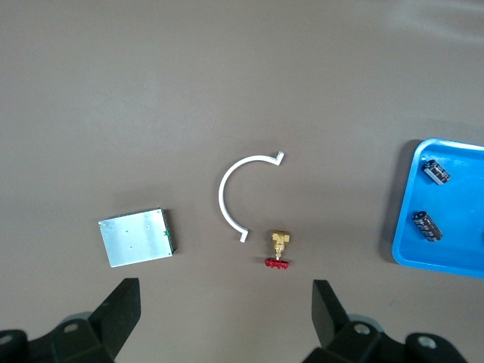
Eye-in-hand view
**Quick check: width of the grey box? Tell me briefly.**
For the grey box, the width is 13.2 cm.

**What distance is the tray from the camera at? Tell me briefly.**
Along the camera's viewing axis, the tray is 61.2 cm out.

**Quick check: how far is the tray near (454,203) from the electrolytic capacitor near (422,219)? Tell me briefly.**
The distance from the tray near (454,203) to the electrolytic capacitor near (422,219) is 9.3 cm.

